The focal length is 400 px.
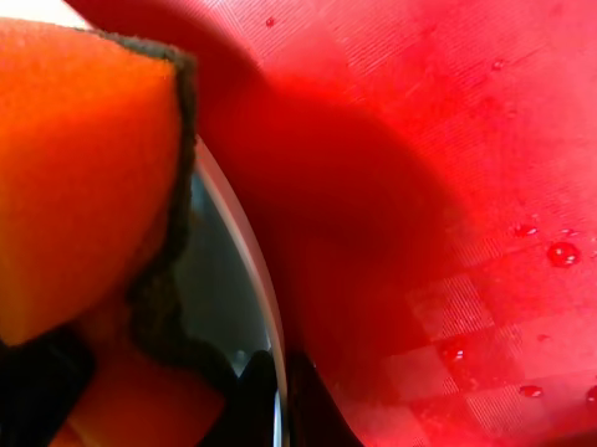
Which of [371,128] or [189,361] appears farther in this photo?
[189,361]

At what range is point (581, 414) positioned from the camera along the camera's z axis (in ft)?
0.246

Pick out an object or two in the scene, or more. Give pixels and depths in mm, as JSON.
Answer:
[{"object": "orange sponge", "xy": [24, 175], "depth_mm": 46}]

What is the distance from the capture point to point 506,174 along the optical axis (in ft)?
0.210

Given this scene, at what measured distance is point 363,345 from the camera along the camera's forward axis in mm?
86

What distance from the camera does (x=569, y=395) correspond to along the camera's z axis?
2.93 inches

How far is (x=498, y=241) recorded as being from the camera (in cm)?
6.8

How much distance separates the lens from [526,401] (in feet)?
0.255

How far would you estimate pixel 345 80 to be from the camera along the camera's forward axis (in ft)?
0.219

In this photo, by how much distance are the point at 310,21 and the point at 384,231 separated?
38 mm

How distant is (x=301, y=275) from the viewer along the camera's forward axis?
8.4 centimetres

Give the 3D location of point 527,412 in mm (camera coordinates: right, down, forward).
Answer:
(44, 36, 79)

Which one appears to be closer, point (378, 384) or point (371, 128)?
point (371, 128)

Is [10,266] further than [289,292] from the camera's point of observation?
No

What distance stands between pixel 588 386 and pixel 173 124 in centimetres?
8.3

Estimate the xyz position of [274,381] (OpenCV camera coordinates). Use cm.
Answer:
(-0.5, 3.1, 7.8)

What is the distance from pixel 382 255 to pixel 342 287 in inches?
0.44

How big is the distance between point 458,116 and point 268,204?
37mm
